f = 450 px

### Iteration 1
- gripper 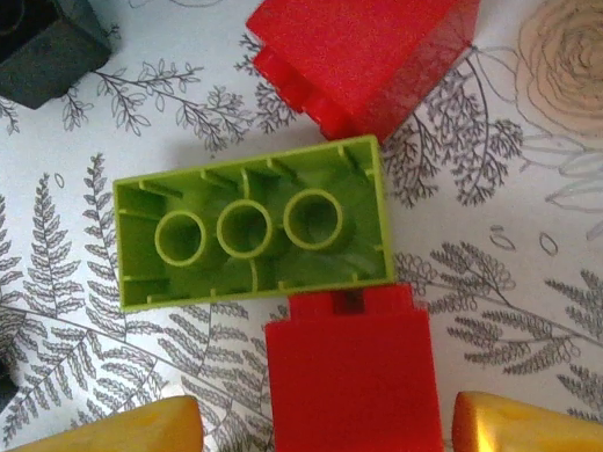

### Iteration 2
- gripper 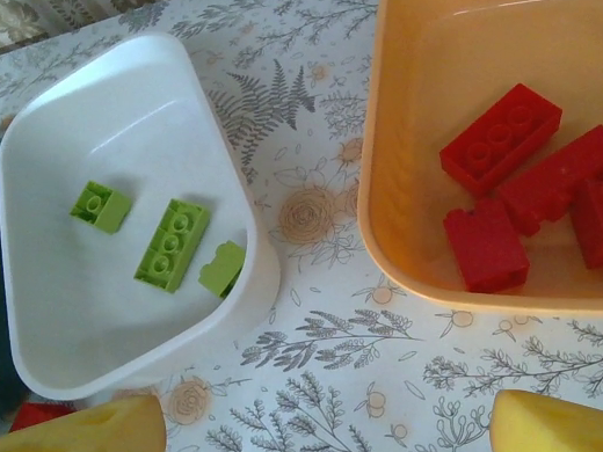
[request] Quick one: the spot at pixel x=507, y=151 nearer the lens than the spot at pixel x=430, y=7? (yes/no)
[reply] Yes
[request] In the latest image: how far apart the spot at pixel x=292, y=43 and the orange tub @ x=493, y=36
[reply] Roughly 15.8 cm
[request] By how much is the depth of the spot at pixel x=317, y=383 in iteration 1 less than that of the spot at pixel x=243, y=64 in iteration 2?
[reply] 30.7 cm
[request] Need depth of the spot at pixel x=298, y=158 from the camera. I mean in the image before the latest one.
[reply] Roughly 10.2 cm
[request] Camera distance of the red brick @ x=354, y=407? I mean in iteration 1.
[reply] Roughly 8.2 cm
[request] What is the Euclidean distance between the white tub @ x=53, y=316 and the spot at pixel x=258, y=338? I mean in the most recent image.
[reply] Roughly 13.5 cm
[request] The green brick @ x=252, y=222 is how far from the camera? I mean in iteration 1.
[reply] Roughly 11.9 cm
